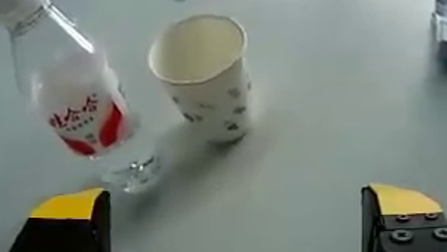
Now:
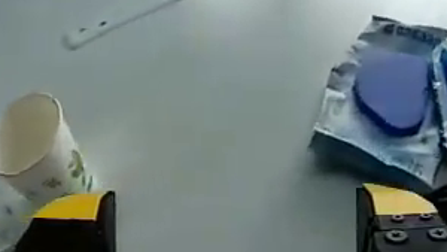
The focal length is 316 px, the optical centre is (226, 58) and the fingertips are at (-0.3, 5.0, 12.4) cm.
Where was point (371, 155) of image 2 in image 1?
out of view
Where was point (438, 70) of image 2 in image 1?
out of view
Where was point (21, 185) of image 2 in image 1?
[196, 98]
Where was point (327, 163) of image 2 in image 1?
out of view
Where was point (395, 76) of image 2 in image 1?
out of view
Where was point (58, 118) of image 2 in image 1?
[240, 29]
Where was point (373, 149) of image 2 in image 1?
out of view
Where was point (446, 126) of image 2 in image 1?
out of view
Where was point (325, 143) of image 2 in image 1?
out of view
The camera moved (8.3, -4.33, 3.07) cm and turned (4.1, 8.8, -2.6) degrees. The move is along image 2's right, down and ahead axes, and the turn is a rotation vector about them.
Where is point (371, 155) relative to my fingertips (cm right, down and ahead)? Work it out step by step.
Same point in image 1: out of view, so can't triangulate
Estimated depth ≈ 20.0 cm
Right of the camera ≈ 10.4 cm
Down from the camera ≈ 6.9 cm
From the fingertips = (right, down, depth) - fingertips = (10.4, 6.9, 20.0) - (-0.3, 5.0, 12.4) = (10.7, 1.9, 7.6) cm
Between the fingers? no
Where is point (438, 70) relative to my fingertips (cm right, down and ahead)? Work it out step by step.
Same point in image 1: out of view, so can't triangulate
Estimated depth ≈ 26.3 cm
Right of the camera ≈ 21.2 cm
Down from the camera ≈ 1.2 cm
From the fingertips = (right, down, depth) - fingertips = (21.2, 1.2, 26.3) - (-0.3, 5.0, 12.4) = (21.5, -3.8, 13.9) cm
Between the fingers? no
